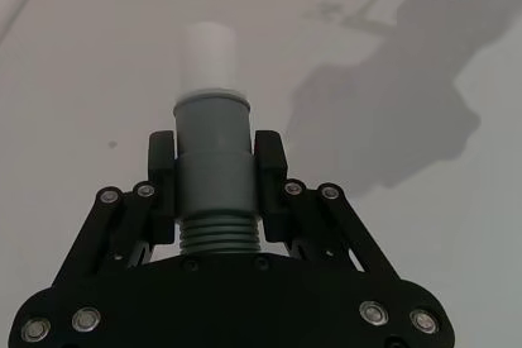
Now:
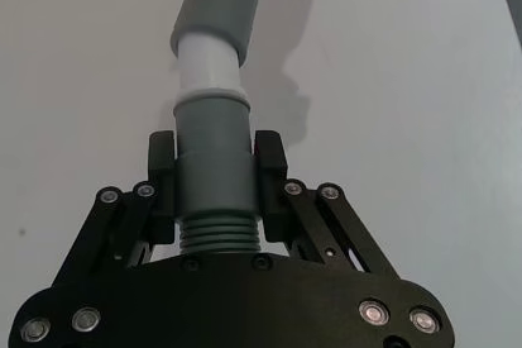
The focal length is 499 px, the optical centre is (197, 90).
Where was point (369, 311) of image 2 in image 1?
on the gripper
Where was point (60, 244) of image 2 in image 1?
hidden
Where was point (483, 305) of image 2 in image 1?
out of view
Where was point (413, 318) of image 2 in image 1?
on the gripper
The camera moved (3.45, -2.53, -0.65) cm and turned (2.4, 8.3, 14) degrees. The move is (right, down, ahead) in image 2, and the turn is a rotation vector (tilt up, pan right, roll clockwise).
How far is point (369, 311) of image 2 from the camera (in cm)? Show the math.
Same point in image 1: it moves with the camera, so can't triangulate
Depth ~ 10.4 cm
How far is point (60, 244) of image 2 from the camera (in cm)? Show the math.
Same point in image 1: hidden, so can't triangulate
Depth ~ 32.9 cm
